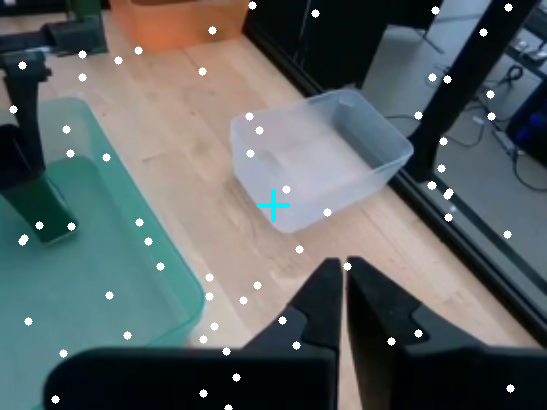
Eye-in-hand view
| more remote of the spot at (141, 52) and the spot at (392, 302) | The spot at (141, 52) |
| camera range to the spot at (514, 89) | 2.53 m |
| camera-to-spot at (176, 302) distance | 0.33 m |
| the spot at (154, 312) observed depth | 0.32 m |
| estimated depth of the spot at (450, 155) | 1.93 m |
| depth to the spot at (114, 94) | 0.48 m |
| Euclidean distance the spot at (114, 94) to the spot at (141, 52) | 0.10 m |
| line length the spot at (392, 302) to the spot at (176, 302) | 0.29 m |
